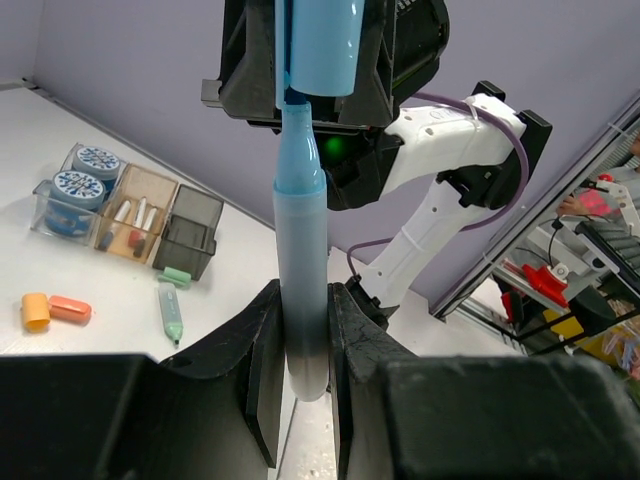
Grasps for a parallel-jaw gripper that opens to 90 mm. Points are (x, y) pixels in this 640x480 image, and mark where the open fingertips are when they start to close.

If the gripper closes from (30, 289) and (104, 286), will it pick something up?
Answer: No

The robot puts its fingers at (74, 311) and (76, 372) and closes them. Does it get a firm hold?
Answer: No

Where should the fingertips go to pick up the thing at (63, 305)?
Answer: [[49, 344], [61, 288]]

